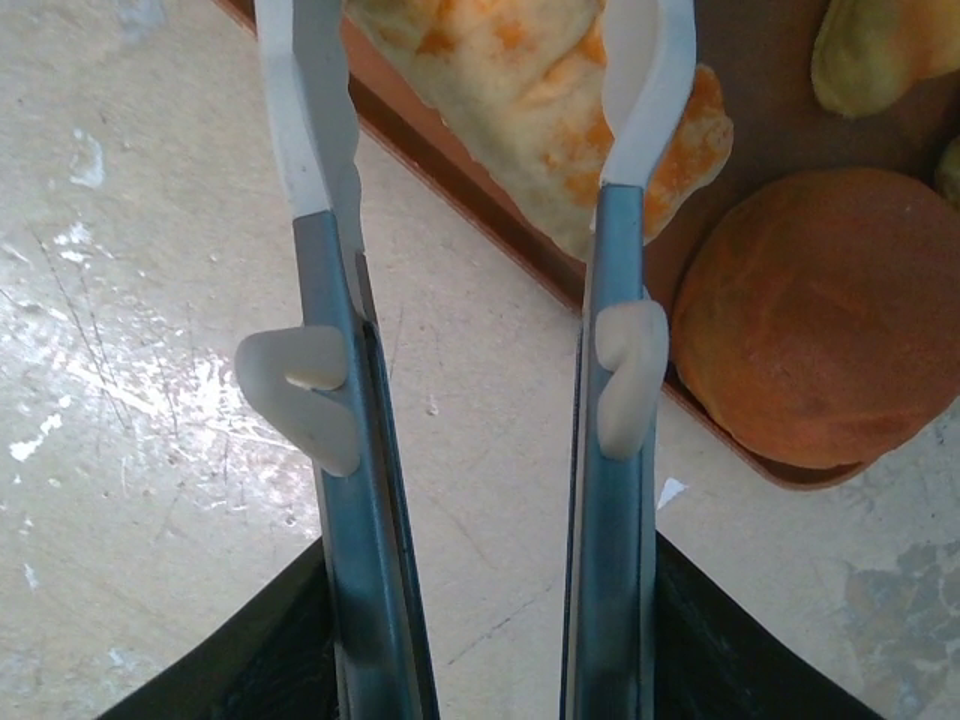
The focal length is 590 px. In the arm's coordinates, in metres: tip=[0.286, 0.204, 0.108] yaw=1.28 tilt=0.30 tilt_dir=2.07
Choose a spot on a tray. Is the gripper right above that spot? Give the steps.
Tray: pixel (780, 90)
Where the gripper would land: (425, 376)
Offset right in the picture ≈ 0.113 m
Offset up in the picture ≈ 0.086 m
Picture right, in the arm's axes = (cos(yaw), sin(yaw)) = (cos(1.28), sin(1.28)) = (0.287, 0.958)
Picture up, in the arm's axes = (-sin(yaw), cos(yaw)) = (-0.958, 0.287)
Move = offset right × picture right + offset up × picture up = 0.113 × (0.287, 0.958) + 0.086 × (-0.958, 0.287) = (-0.050, 0.133) m
Goal = tip + move = (0.286, 0.204) + (-0.050, 0.133) = (0.236, 0.337) m
Length of the move = √((-0.050)² + 0.133²) = 0.142 m
Lined up (within 0.02 m)? 0.142 ≥ 0.02, so no
